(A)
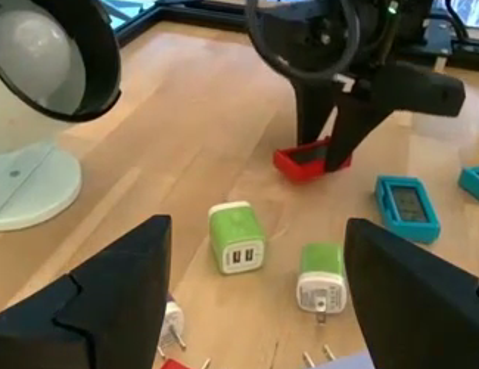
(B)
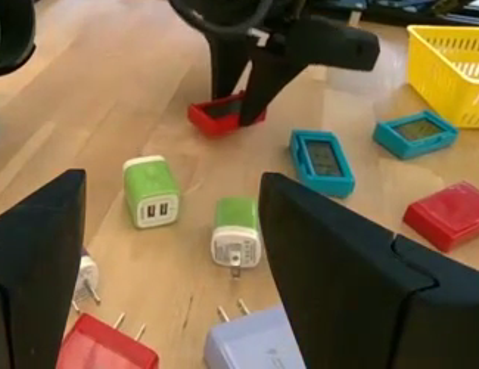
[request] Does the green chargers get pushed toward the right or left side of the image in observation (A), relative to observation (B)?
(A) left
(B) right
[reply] B
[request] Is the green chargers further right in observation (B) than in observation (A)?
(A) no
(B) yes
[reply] A
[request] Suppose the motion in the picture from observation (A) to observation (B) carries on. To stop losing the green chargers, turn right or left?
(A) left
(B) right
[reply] A
